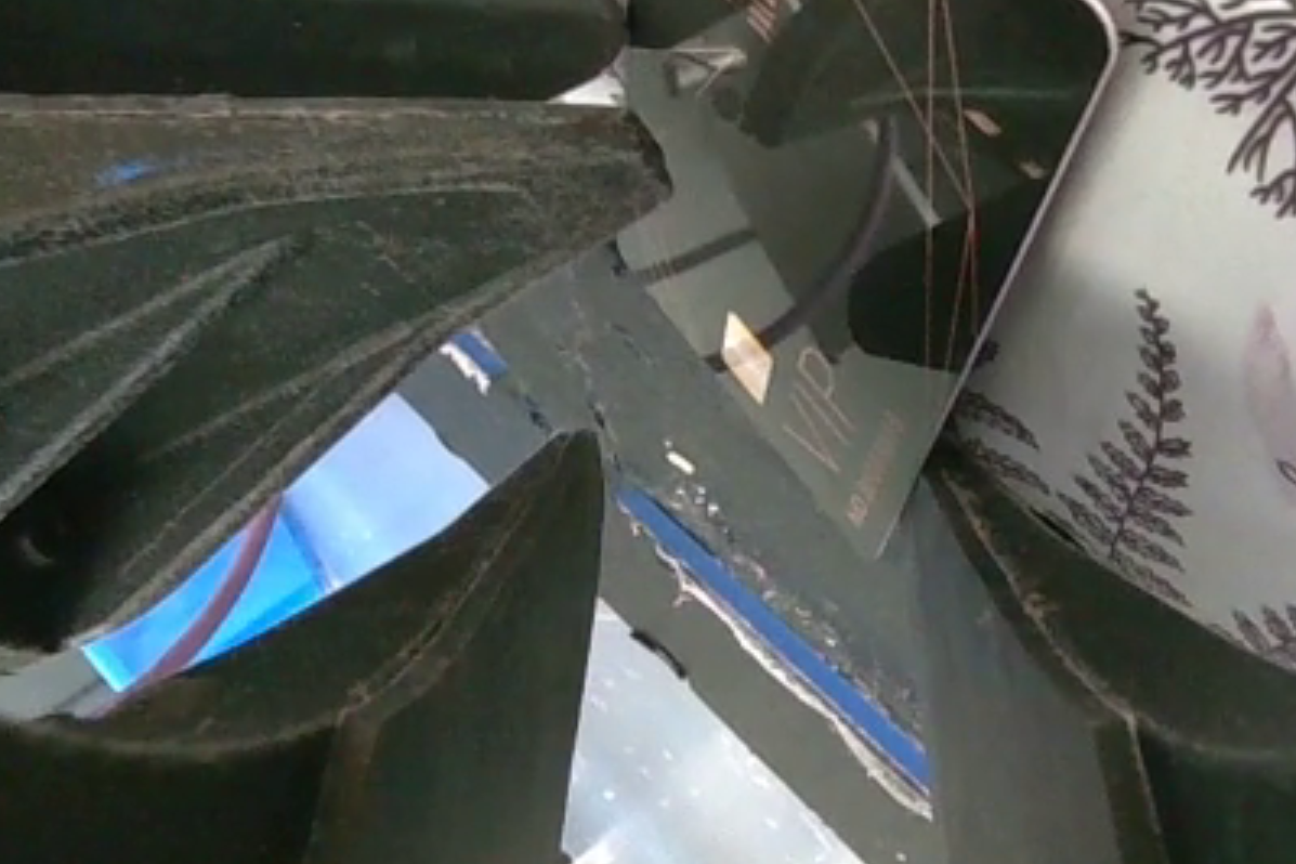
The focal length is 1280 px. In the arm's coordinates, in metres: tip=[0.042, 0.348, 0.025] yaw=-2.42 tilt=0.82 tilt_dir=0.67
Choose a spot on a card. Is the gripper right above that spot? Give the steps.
Card: at (865, 73)
Spot straight below the gripper: (815, 415)
Offset right in the picture ≈ 0.005 m
Offset up in the picture ≈ 0.054 m
Picture right, in the arm's axes = (cos(yaw), sin(yaw)) = (cos(-2.42), sin(-2.42)) = (-0.751, -0.661)
Picture up, in the arm's axes = (-sin(yaw), cos(yaw)) = (0.661, -0.751)
Move = offset right × picture right + offset up × picture up = 0.005 × (-0.751, -0.661) + 0.054 × (0.661, -0.751) = (0.032, -0.044) m
Goal = tip + move = (0.042, 0.348) + (0.032, -0.044) = (0.074, 0.304) m
Distance to move = √(0.032² + (-0.044)²) = 0.054 m
Lined up (within 0.02 m)? 0.054 ≥ 0.02, so no
